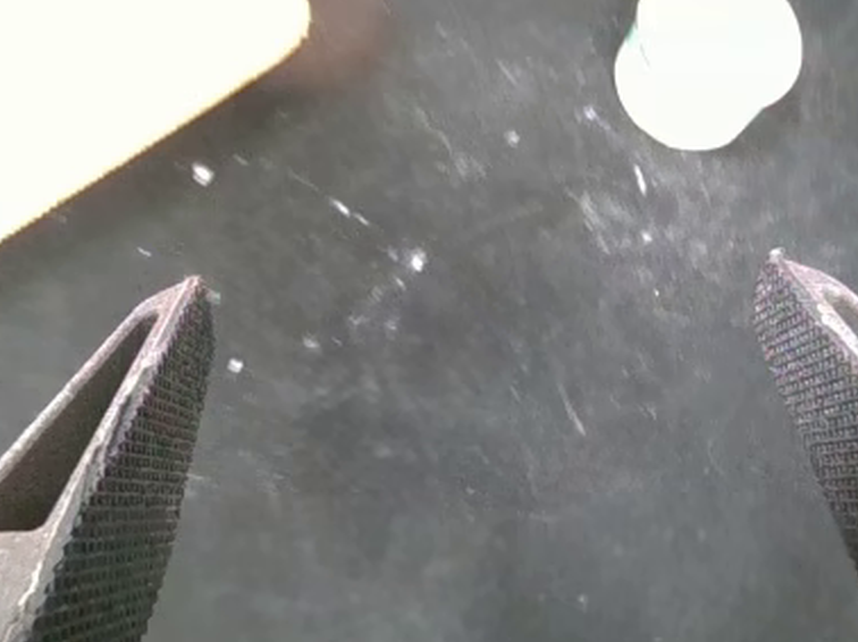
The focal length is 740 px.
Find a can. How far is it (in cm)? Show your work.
Location: (707, 55)
Opposite edges: (632, 27), (789, 88)
Size in pixels = sqrt((789 - 632)^2 + (88 - 27)^2) = 168 px
Real size: about 6.4 cm
Distance = focal length * real size / size in pixels = 740 * 6.4 / 168 = 28.2 cm
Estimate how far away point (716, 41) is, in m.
0.282
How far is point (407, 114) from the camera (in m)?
0.303
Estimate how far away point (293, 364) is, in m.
0.270
